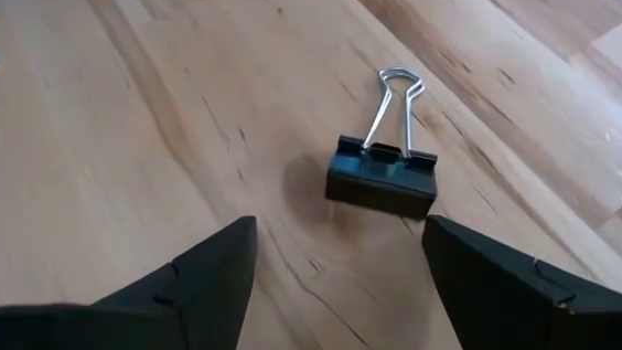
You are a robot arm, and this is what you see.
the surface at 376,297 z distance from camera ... 4.0 in.
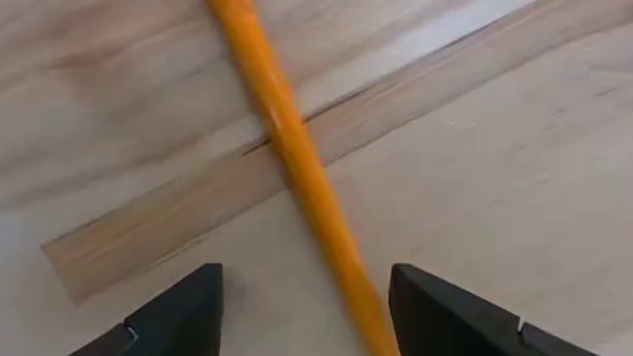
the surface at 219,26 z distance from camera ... 4.0 in.
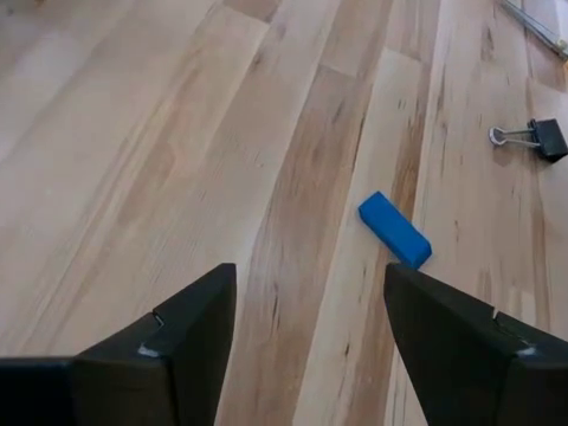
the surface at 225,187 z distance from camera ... 9.0 in.
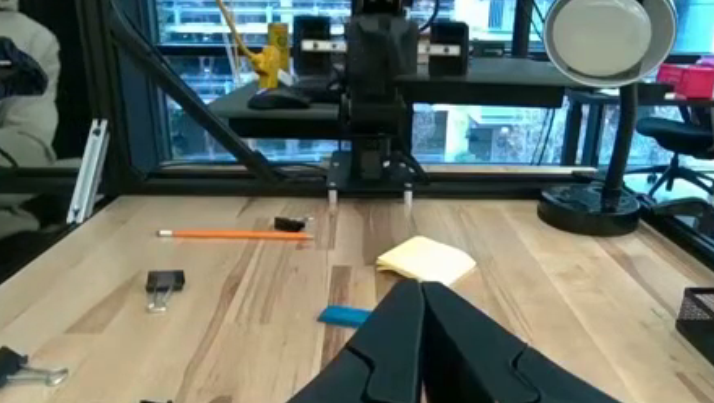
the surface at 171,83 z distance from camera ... 28.1 in.
